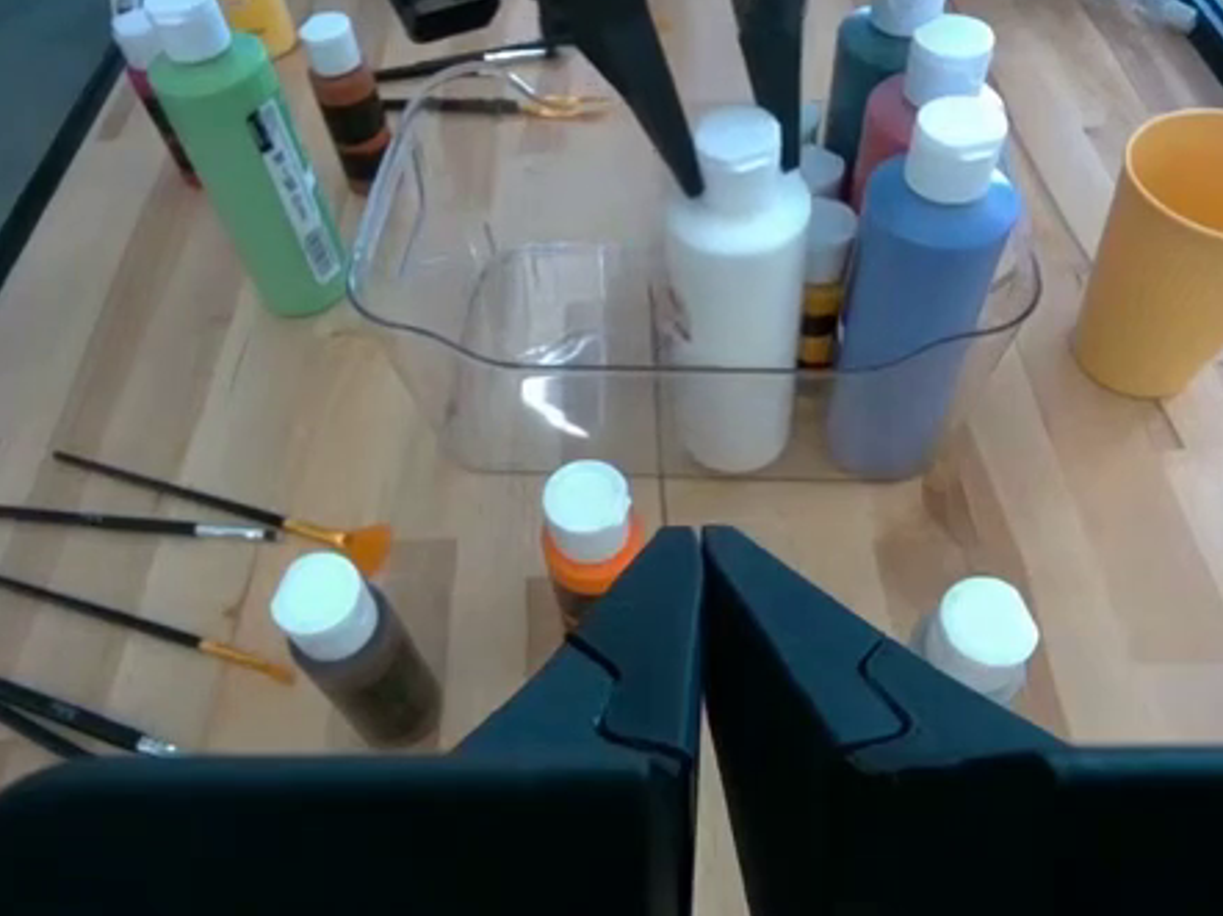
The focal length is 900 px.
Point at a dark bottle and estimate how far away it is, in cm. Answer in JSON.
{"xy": [352, 648], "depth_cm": 26.7}
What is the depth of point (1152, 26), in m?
0.586
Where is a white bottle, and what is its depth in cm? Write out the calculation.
Pixel: (734, 231)
Opposite edges: (673, 289), (801, 289)
Size in the image = 801 − 673 = 128 px
Actual size ≈ 4.5 cm
Depth = focal length × actual size / size in the image = 900 × 4.5 / 128 = 31.6 cm
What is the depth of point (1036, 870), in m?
0.039
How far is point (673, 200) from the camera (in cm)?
30.1
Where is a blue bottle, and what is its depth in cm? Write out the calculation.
Pixel: (944, 206)
Opposite edges: (859, 263), (981, 308)
Size in the image = √((981 − 859)² + (308 − 263)²) = 130 px
Actual size ≈ 4.3 cm
Depth = focal length × actual size / size in the image = 900 × 4.3 / 130 = 29.8 cm
